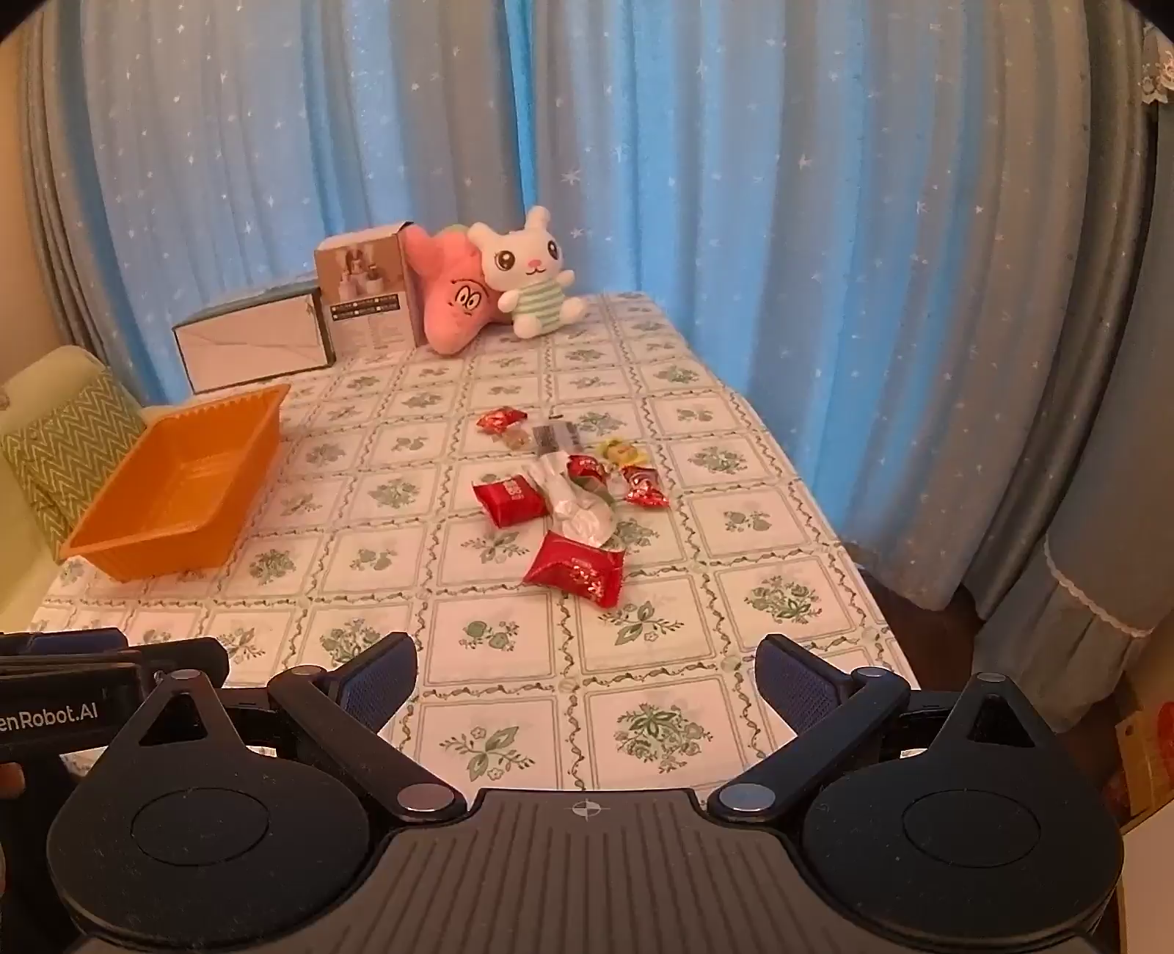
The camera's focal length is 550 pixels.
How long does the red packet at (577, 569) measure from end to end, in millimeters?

63 mm

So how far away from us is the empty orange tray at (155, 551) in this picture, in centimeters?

38.4 cm

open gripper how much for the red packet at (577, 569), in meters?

0.035 m

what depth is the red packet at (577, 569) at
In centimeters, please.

37.3 cm

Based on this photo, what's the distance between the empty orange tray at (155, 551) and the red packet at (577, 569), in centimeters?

38.3 cm

